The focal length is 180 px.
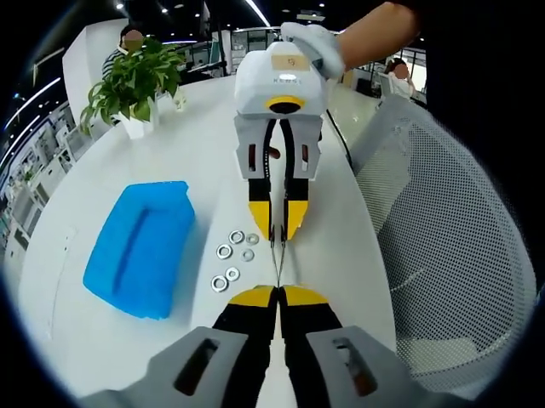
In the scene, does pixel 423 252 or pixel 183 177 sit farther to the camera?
pixel 183 177

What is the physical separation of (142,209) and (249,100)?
244mm

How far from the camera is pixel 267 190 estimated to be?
0.175 metres

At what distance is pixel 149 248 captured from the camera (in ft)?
0.633

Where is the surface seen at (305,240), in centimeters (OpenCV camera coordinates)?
(3.4, 4.3, 20.8)

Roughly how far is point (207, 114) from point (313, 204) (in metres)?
0.495

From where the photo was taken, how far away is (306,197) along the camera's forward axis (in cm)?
17.7

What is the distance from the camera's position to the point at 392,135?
0.237 m

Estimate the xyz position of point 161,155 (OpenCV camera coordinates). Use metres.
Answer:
(-0.275, -0.119, 0.356)

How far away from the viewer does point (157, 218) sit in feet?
0.744

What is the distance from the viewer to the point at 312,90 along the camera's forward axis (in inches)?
3.83

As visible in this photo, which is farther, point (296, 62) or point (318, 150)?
point (318, 150)

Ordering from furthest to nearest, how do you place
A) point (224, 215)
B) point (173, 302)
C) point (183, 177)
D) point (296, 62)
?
point (183, 177) > point (224, 215) > point (173, 302) > point (296, 62)

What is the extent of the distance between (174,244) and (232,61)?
253.80 inches

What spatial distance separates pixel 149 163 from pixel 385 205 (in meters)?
0.485

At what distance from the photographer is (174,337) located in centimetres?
12.6

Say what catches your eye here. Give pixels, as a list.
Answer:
- mesh chair [443,221]

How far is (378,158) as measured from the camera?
10.70 inches
